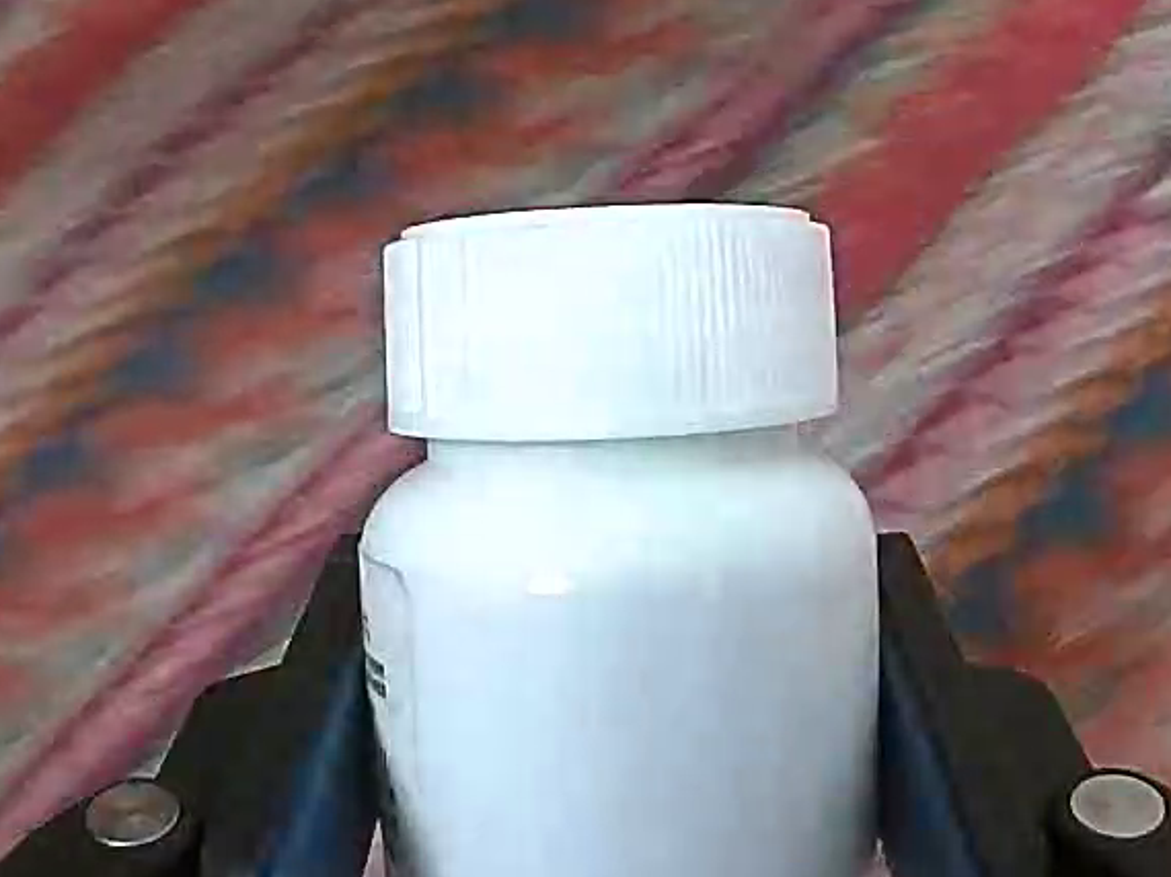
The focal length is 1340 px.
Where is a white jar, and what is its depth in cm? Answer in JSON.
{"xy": [625, 604], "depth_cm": 7.6}
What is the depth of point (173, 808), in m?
0.069
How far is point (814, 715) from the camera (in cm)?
8.1
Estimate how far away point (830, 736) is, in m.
0.082
